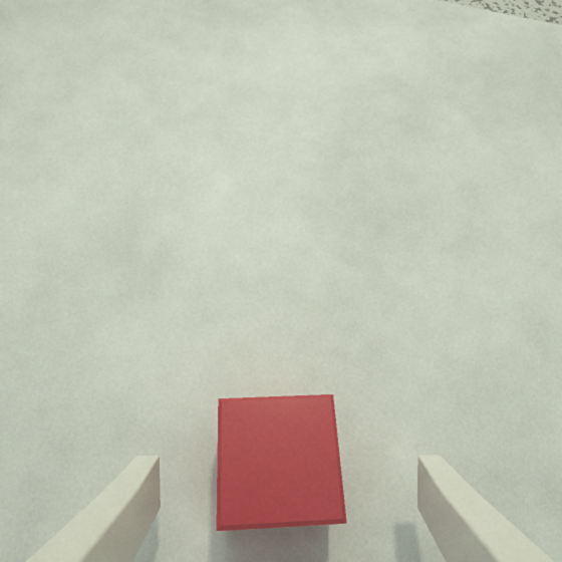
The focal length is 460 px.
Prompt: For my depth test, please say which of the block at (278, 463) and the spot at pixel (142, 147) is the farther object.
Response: spot at pixel (142, 147)

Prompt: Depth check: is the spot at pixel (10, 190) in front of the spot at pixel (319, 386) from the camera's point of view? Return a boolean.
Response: false

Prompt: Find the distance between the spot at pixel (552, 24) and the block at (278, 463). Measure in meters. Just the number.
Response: 0.297

